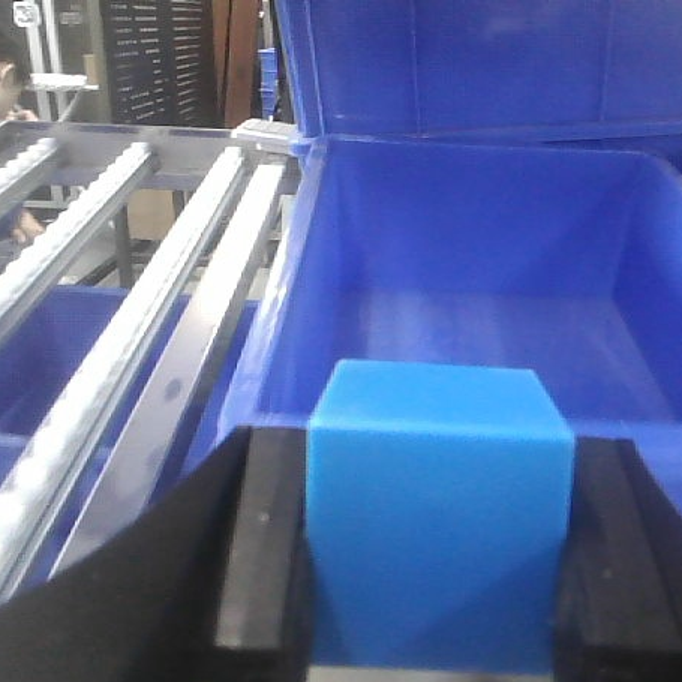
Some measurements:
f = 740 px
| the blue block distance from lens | 0.097 meters |
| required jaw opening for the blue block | 0.034 meters |
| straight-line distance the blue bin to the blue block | 0.694 meters |
